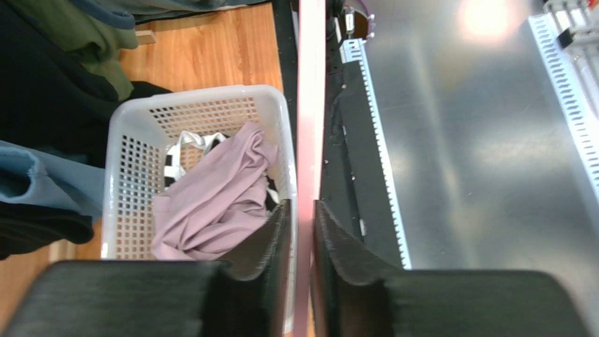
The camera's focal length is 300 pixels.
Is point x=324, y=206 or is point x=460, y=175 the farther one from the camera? point x=460, y=175
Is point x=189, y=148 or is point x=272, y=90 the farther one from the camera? point x=189, y=148
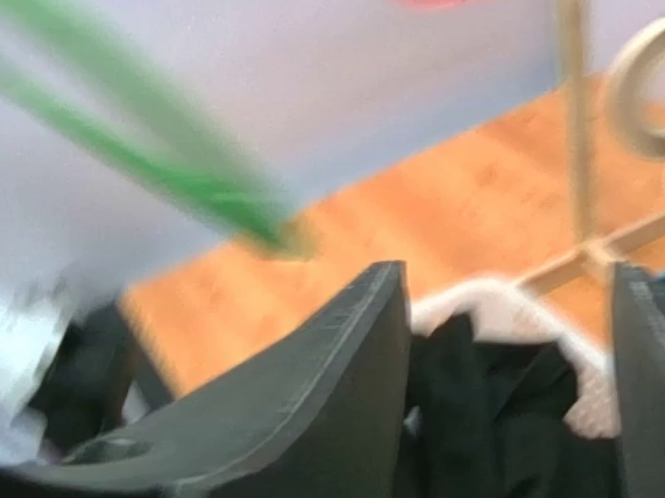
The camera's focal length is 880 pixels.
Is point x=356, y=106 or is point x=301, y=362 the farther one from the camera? point x=356, y=106
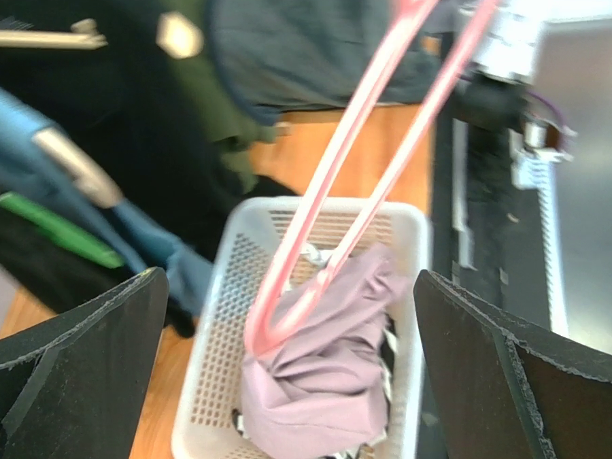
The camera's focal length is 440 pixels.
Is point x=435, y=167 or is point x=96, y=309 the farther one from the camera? point x=435, y=167
